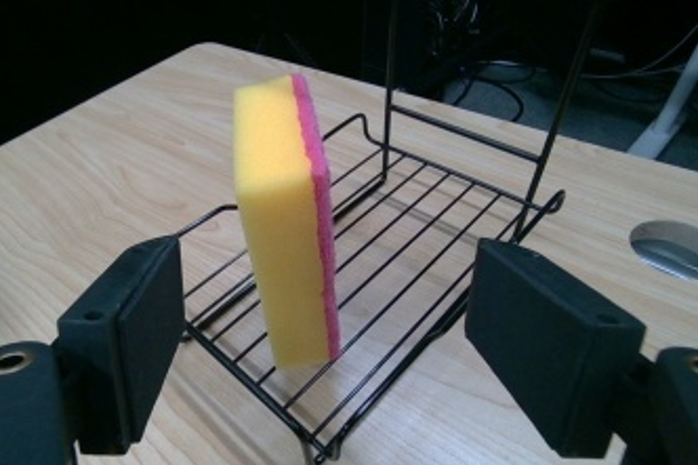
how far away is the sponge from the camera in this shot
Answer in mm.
146mm.
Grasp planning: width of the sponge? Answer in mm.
29mm.
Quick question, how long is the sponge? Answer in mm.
123mm.
